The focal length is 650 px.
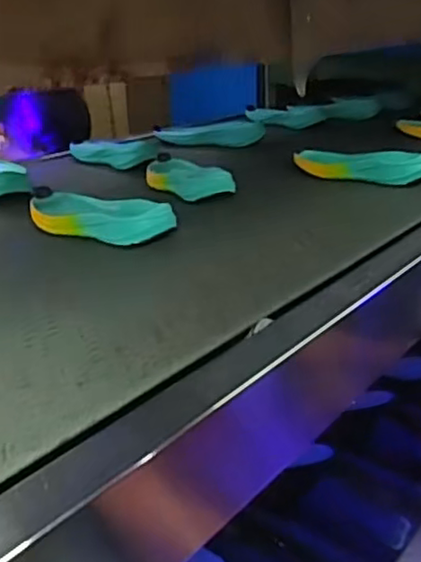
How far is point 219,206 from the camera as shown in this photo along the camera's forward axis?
86.2 centimetres

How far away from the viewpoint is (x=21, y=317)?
1.822 feet

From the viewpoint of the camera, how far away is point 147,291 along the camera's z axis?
601 mm

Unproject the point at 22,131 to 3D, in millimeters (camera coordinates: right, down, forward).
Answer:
(-390, -312, 1364)

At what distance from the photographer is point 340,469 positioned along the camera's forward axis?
3.295 feet

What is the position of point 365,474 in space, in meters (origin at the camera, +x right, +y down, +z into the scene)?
(0.241, 0.299, 1.001)

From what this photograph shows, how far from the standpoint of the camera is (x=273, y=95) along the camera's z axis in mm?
1736

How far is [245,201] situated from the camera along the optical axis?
878 millimetres

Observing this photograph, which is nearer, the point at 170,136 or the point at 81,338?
the point at 81,338

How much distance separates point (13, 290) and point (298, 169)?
0.558 metres

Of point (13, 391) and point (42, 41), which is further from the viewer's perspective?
point (13, 391)

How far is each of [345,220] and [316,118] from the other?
707 millimetres

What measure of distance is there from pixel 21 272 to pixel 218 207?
289mm

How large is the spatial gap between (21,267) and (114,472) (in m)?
0.371

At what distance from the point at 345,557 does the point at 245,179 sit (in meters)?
0.565

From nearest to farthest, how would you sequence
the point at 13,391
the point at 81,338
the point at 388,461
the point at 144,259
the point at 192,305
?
the point at 13,391, the point at 81,338, the point at 192,305, the point at 144,259, the point at 388,461

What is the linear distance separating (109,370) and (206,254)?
0.811 feet

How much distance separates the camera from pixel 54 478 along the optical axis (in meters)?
0.358

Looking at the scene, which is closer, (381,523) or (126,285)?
(126,285)

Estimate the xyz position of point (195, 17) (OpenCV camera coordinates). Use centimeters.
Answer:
(-0.4, -7.1, 17.5)

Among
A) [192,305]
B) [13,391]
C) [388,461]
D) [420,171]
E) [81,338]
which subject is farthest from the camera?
[388,461]

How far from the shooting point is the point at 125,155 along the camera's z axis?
1116 millimetres

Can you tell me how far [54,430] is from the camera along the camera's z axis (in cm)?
40.6
